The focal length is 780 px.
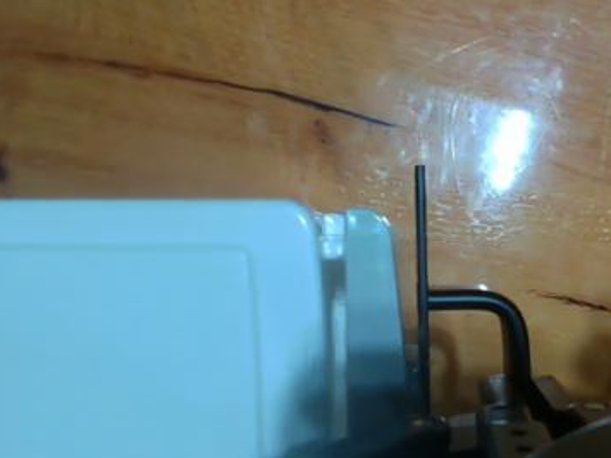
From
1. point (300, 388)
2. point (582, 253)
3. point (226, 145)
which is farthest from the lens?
point (226, 145)

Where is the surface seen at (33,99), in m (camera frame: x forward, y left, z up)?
(0.400, 0.133, 0.064)

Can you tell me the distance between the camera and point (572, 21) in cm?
35.9

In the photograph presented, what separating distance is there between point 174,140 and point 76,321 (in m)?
0.213

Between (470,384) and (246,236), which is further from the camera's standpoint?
(470,384)

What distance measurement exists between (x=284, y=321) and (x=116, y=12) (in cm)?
26.4

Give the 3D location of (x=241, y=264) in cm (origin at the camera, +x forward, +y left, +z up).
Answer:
(18.0, 1.4, -0.8)

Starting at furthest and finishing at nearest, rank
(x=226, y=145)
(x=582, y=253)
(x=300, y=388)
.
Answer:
(x=226, y=145) → (x=582, y=253) → (x=300, y=388)

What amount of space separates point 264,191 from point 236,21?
0.277 feet

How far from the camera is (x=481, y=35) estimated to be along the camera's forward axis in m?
0.366

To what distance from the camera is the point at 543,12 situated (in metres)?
0.361

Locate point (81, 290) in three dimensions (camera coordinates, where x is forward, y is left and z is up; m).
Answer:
(0.185, 0.051, -0.014)

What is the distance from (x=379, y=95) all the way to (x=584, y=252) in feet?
0.404

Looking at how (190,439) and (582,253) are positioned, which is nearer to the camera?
(190,439)

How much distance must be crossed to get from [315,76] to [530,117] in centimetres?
10.6

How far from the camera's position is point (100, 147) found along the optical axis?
15.52 inches

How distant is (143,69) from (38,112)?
0.184 ft

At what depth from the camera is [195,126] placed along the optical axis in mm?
387

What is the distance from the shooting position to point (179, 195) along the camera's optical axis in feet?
1.272

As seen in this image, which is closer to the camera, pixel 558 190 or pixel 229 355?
pixel 229 355

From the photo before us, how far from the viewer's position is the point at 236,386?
0.181m

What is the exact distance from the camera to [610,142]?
35.5cm

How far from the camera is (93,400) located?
18.6 cm
